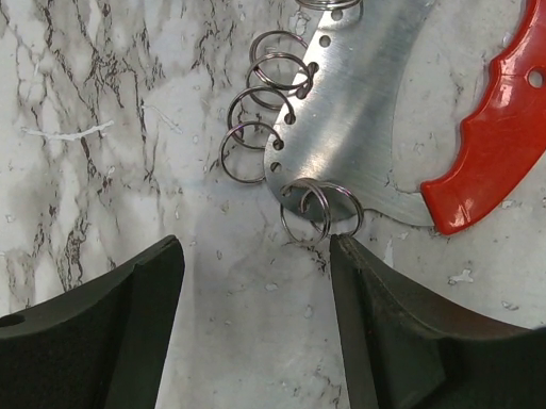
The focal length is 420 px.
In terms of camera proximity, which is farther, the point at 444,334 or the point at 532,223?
the point at 532,223

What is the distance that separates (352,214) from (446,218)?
0.106 ft

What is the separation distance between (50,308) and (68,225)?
0.104 metres

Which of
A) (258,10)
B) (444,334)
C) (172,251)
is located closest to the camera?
(444,334)

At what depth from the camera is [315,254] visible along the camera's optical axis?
0.159 meters

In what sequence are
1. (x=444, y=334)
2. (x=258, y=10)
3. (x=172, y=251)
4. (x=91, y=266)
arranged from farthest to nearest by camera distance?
(x=91, y=266)
(x=258, y=10)
(x=172, y=251)
(x=444, y=334)

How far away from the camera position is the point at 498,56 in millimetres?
138

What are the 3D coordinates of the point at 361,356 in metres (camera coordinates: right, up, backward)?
(0.022, -0.037, -0.103)

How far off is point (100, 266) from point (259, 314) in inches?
2.77

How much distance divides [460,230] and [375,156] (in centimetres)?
3.9

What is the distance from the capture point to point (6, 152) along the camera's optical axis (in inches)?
7.06

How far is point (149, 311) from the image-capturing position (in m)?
0.109

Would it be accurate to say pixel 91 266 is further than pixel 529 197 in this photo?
Yes

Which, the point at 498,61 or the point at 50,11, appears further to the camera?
the point at 50,11

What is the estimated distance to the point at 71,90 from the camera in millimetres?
170

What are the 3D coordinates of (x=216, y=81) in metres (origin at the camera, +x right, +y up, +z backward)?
(-0.022, 0.047, -0.159)

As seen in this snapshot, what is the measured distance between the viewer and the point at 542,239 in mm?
143

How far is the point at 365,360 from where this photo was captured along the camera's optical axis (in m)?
0.099

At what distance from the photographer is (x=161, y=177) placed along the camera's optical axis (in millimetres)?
167

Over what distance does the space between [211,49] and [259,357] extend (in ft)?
0.399

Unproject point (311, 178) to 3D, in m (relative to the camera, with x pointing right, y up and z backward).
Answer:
(0.014, 0.010, -0.155)

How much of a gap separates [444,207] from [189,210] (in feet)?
0.312

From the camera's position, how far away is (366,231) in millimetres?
154
